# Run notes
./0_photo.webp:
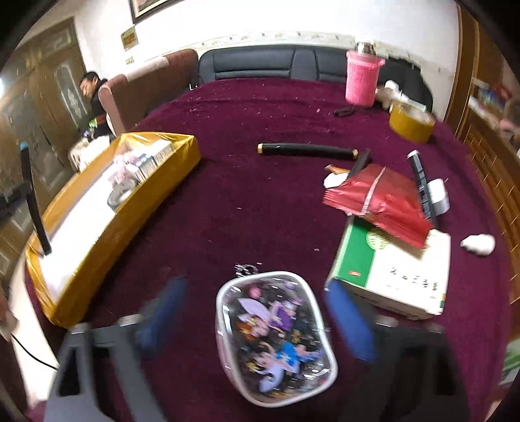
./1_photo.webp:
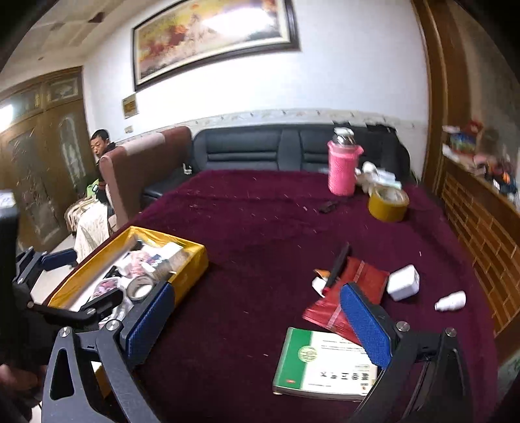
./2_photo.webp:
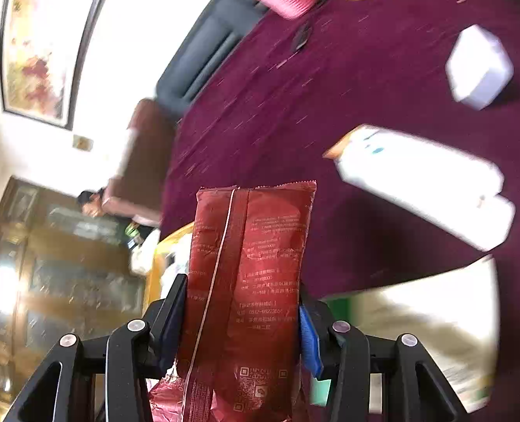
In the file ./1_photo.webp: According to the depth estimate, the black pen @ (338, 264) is 0.295 m from the camera.
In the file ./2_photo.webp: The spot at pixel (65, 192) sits 2.601 m from the camera.
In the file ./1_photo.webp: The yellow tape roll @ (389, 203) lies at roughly 0.386 m from the camera.
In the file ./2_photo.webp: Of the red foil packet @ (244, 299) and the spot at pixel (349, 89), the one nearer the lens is the red foil packet @ (244, 299).
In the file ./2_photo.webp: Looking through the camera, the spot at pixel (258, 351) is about 0.081 m away.
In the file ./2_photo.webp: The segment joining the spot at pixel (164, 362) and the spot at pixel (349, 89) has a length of 0.263 m.
